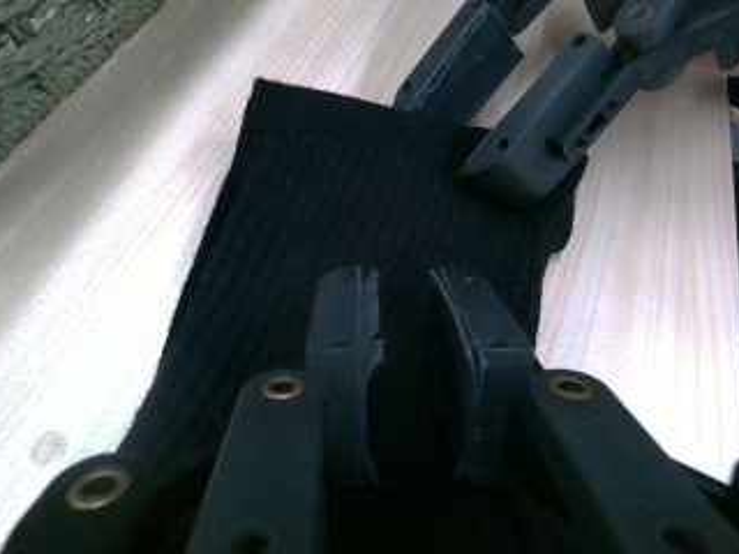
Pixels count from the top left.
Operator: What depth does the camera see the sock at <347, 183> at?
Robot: approximately 11 centimeters
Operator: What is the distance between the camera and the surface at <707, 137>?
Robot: approximately 19 centimeters
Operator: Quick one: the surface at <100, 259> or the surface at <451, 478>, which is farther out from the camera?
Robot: the surface at <100, 259>
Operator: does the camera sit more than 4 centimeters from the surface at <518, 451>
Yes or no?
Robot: yes
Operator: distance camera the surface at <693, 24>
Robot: approximately 11 centimeters
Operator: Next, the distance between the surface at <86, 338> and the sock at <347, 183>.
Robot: approximately 7 centimeters
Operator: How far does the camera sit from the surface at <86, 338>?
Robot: approximately 10 centimeters
